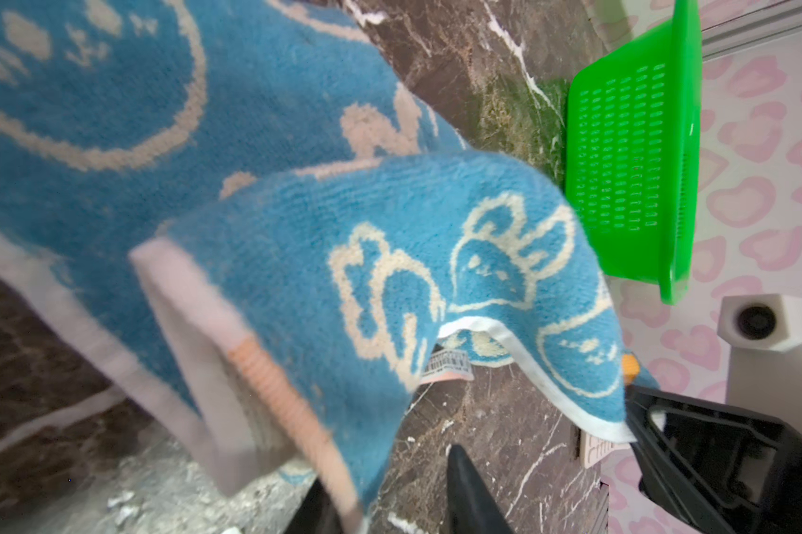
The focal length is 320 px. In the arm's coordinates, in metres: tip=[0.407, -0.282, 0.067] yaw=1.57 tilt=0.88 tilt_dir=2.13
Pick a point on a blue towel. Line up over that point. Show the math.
Blue towel: at (217, 140)
Where the gripper would land: (296, 407)
Gap right in the picture ≈ -0.035 m
Gap up in the picture ≈ 0.087 m
Picture right, in the arm's axes = (cos(yaw), sin(yaw)) = (cos(1.57), sin(1.57)) = (0.001, 1.000)
Picture up, in the arm's axes = (-sin(yaw), cos(yaw)) = (-1.000, 0.001)
Move = gap right × picture right + gap up × picture up = -0.035 × (0.001, 1.000) + 0.087 × (-1.000, 0.001) = (-0.087, -0.035) m
New position = tip + move = (0.407, -0.282) + (-0.087, -0.035) = (0.320, -0.317) m
Distance to move = √((-0.087)² + (-0.035)²) = 0.094 m
Lined up already (within 0.02 m)? 0.094 ≥ 0.02, so no
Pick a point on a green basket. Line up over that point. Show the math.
Green basket: at (635, 93)
Where the gripper would land: (296, 407)
Gap right in the picture ≈ 0.293 m
Gap up in the picture ≈ 0.200 m
Picture right, in the arm's axes = (cos(yaw), sin(yaw)) = (cos(1.57), sin(1.57)) = (0.001, 1.000)
Picture up, in the arm's axes = (-sin(yaw), cos(yaw)) = (-1.000, 0.001)
Move = gap right × picture right + gap up × picture up = 0.293 × (0.001, 1.000) + 0.200 × (-1.000, 0.001) = (-0.200, 0.293) m
New position = tip + move = (0.407, -0.282) + (-0.200, 0.293) = (0.207, 0.011) m
Distance to move = √((-0.200)² + 0.293²) = 0.355 m
Lined up already (within 0.02 m)? 0.355 ≥ 0.02, so no
